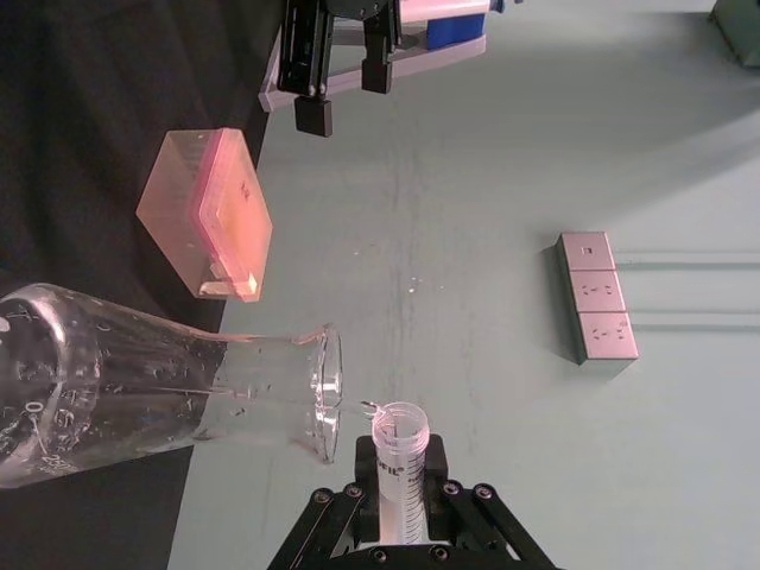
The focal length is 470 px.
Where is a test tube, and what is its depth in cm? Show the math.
Location: (399, 422)
Edges: (378, 473), (423, 473)
Span in pixels = 423 - 378 = 45 px
Physical span ≈ 1.4 cm
Depth = focal length × physical span / span in pixels = 470 × 1.4 / 45 = 14.6 cm
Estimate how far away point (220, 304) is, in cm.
45.4
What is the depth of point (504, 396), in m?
0.772
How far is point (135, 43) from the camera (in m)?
0.300
